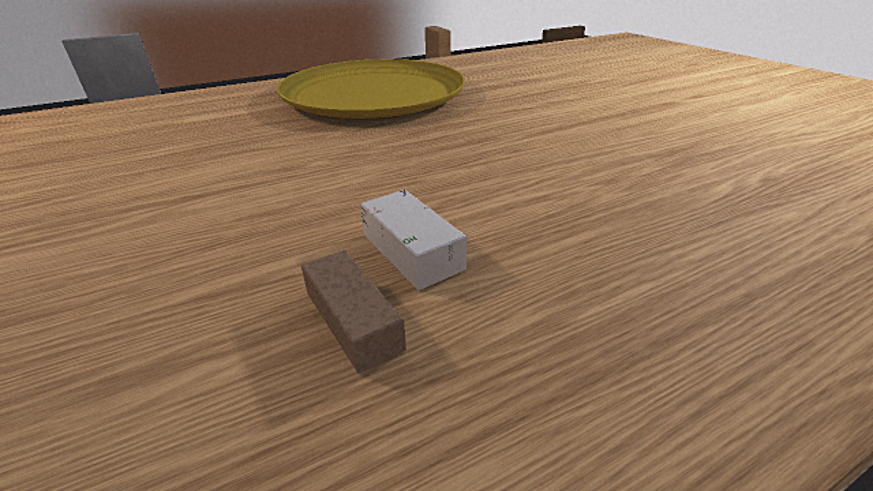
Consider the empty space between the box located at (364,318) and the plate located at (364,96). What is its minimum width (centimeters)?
Approx. 24 cm.
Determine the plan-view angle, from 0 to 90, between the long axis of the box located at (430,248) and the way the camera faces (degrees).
Approx. 33 deg.
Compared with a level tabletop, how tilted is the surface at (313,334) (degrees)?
Approx. 0 deg.
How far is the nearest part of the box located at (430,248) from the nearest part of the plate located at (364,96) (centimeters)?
Approx. 18 cm.
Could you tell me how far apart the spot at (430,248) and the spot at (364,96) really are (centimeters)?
Approx. 35 cm.
